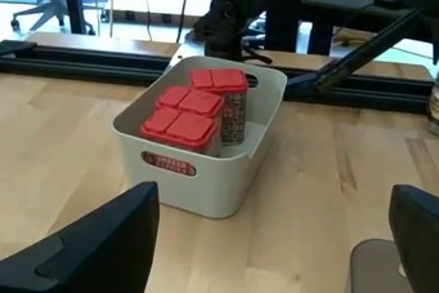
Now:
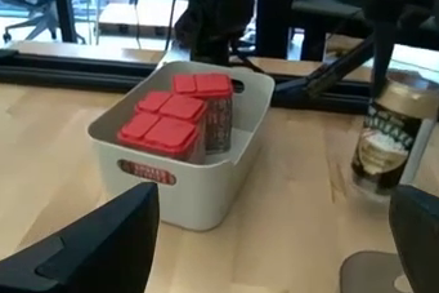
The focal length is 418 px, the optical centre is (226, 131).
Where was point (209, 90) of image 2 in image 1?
[225, 86]
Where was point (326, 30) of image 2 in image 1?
[334, 23]
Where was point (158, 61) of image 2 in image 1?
[173, 54]
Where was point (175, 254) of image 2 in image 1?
[194, 241]
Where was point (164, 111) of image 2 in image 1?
[183, 106]
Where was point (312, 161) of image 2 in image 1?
[321, 154]
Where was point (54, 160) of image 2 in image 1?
[77, 150]
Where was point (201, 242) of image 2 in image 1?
[219, 228]
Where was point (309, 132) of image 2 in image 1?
[319, 125]
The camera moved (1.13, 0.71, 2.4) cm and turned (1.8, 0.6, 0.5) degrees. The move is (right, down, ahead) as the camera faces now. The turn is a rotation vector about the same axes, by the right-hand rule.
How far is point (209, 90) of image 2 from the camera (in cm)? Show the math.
In image 1: (225, 86)
Lens distortion: small
Without the rotation = (225, 86) rotated by (-1.8, -0.6, -0.5) degrees = (220, 99)
Shift in x = 220 - 209 = 11 px
Pixels from centre = 220 - 226 = -6 px
Depth = (focal length × move right - pixels from centre × move ahead) / shift = (418 × 1.13 - (-6) × 2.4) / 11 = (472.34 - (-14.4)) / 11 = 486.74 / 11 = 44.2 cm
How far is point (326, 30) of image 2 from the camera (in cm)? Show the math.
In image 1: (334, 23)
Lens distortion: small
Without the rotation = (334, 23) rotated by (-1.8, -0.6, -0.5) degrees = (328, 36)
Shift in y = 36 - 30 = 6 px, too small to triangulate
Depth by eye ≈ 85.4 cm
